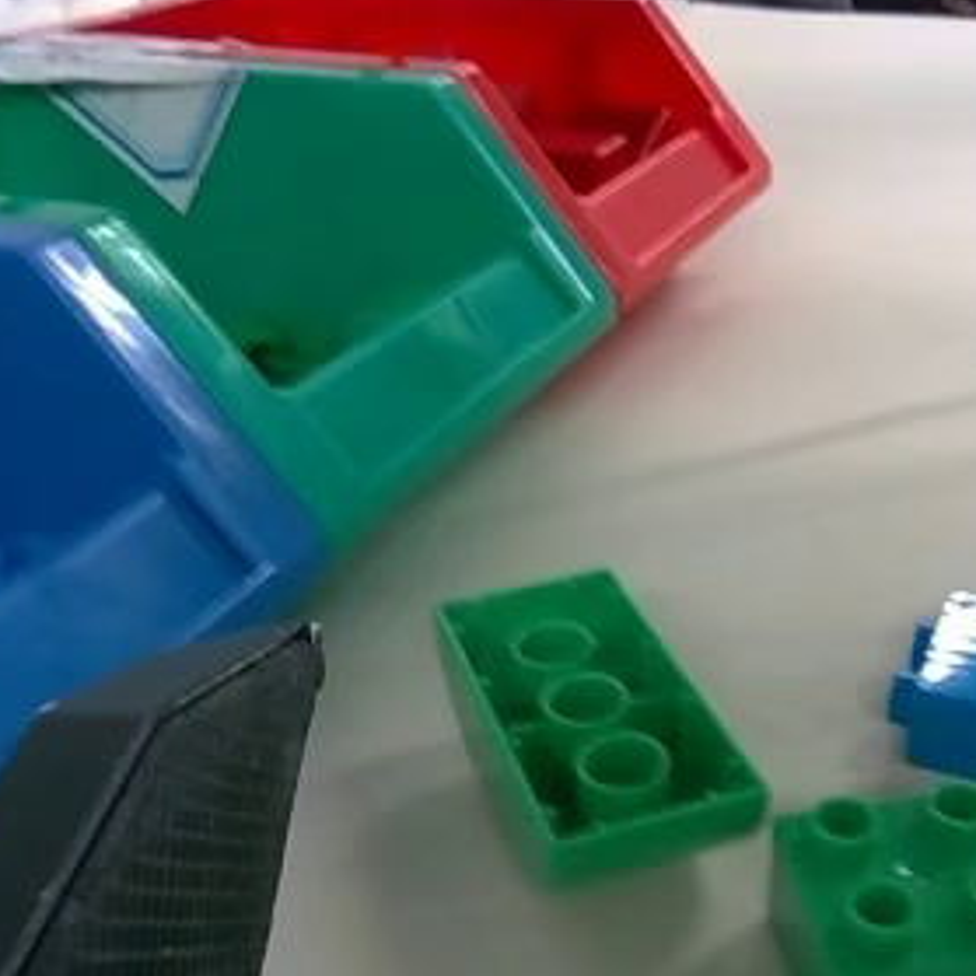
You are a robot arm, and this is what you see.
If a pointer landed on the small blue block located at column 974, row 690 when it was meant for the green block located at column 613, row 771, which direction would correct it, right or left? left
Which edge should a side-to-side scan start from, right or left, if the green block located at column 613, row 771 is meant to come ahead of the small blue block located at column 974, row 690? left
